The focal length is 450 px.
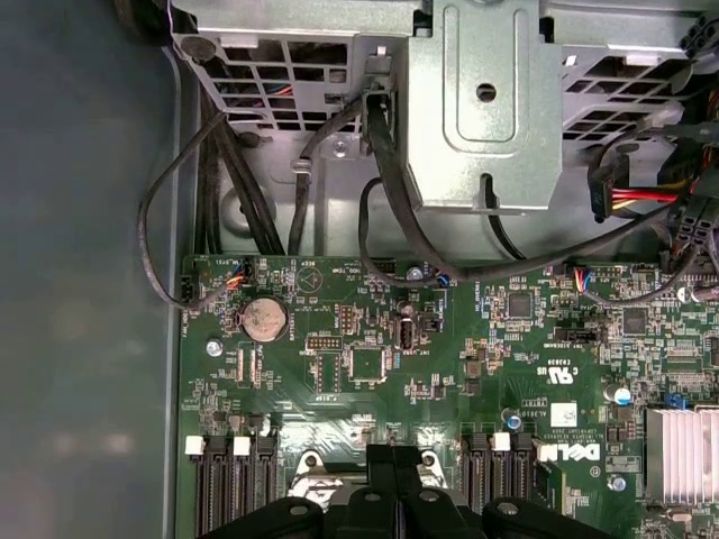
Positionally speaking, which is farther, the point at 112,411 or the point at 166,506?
the point at 166,506

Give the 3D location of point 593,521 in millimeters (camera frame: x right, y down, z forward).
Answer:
(114, 120, 214)

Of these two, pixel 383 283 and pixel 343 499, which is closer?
pixel 343 499

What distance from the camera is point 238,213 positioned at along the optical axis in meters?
0.23

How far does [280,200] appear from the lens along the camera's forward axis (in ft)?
0.76

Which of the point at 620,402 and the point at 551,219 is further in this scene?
the point at 551,219

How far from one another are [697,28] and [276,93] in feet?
0.47

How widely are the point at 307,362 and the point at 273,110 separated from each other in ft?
0.38

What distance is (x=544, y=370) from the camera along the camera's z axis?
21.6cm

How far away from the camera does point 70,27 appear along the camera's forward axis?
0.13 m

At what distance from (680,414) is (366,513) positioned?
0.614 ft

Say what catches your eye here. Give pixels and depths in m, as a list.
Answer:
- motherboard [371, 372]: 0.212 m

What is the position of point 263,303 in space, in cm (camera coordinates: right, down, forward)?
(-4.4, 1.3, 20.5)

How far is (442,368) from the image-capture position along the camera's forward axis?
214 mm

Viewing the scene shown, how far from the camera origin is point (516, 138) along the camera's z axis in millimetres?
135

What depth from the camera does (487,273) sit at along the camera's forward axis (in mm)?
206

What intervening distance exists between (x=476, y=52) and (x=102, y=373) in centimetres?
15.9

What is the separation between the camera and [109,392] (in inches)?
5.96
